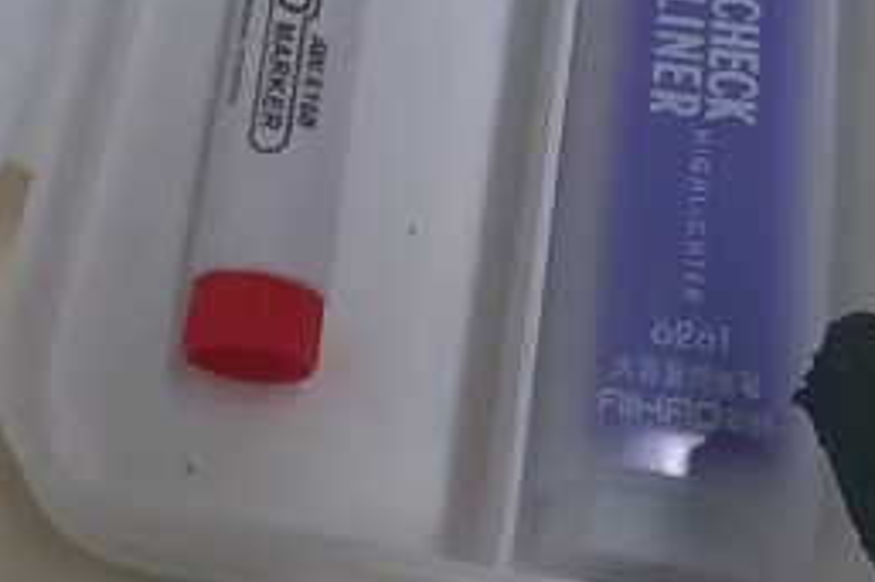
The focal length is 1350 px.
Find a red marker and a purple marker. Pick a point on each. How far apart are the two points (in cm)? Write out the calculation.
Red marker: pixel (263, 229), depth ≈ 13.3 cm
Purple marker: pixel (696, 178), depth ≈ 12.9 cm
Gap in the image plane ≈ 4.2 cm
Depth gap = 13.3 - 12.9 = 0.4 cm
Distance = sqrt(gap in the image plane^2 + depth gap^2) = sqrt(4.2^2 + 0.4^2) = 4.2 cm
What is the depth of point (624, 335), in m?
0.12
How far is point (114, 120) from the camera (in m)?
0.14
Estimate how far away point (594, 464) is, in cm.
12.3
